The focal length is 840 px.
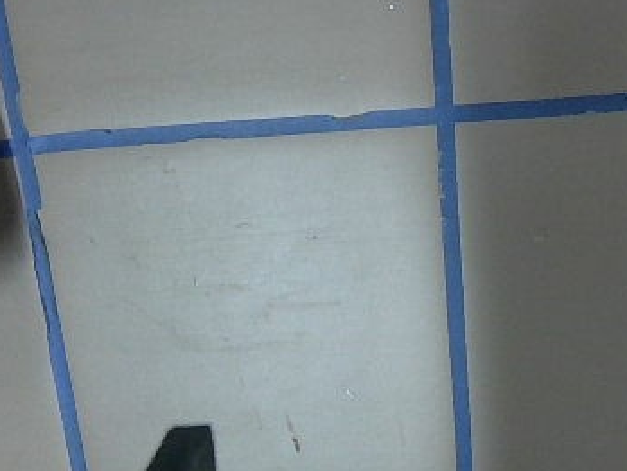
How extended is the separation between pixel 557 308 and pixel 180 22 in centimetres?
26.4

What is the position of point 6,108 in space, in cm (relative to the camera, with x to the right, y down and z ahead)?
(-17.0, -7.1, 49.1)

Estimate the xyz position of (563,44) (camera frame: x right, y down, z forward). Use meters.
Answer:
(0.133, -0.103, 0.439)

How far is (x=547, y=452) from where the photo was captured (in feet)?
1.630

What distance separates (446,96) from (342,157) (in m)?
0.067

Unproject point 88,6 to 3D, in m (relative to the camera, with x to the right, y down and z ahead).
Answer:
(-0.120, -0.124, 0.470)

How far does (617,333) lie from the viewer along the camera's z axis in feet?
1.551

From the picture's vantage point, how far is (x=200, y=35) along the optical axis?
46.6 cm

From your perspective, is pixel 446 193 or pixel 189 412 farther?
pixel 189 412

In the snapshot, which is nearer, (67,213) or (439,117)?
(439,117)

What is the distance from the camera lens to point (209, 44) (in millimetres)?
466

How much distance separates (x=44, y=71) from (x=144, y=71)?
0.184 feet

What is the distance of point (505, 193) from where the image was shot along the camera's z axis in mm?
462

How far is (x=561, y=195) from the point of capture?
45.8 cm

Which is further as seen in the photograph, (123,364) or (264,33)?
(123,364)

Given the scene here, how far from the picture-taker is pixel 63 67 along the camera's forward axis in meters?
0.481

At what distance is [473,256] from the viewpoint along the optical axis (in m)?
0.474

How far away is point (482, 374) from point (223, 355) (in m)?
0.154

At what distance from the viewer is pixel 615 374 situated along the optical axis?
0.479 meters

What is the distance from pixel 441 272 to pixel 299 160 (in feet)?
0.337

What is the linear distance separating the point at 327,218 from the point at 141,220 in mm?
108
